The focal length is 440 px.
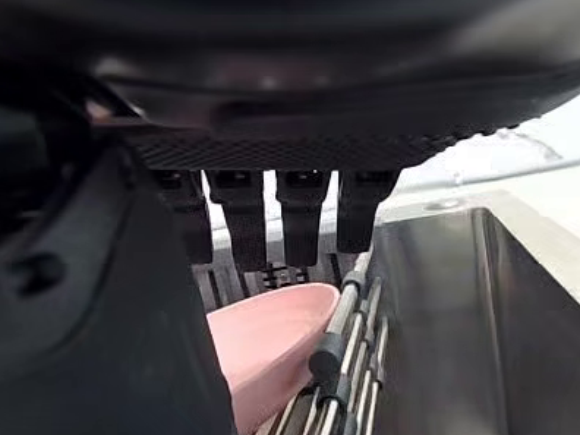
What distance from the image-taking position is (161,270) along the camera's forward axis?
65mm

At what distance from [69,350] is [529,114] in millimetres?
71

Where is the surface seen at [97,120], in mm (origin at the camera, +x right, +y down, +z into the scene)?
(-26, -13, 61)

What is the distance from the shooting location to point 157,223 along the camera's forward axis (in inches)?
2.56

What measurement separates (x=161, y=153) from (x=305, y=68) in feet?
0.12

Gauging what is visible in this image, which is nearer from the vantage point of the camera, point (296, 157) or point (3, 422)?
point (3, 422)

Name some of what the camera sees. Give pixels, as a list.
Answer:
- plate (267, 346)

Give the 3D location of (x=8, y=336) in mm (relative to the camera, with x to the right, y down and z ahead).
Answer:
(-31, 13, 49)

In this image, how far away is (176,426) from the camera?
65 mm

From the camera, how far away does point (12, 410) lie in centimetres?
5.1

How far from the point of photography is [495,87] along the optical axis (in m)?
0.06

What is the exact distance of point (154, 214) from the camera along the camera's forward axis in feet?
0.21

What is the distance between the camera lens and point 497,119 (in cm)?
6.7

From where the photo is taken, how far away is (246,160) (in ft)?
0.28

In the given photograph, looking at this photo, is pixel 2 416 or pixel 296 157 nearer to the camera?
pixel 2 416

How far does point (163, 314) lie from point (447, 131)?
52mm

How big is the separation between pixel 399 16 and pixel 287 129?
0.02 metres
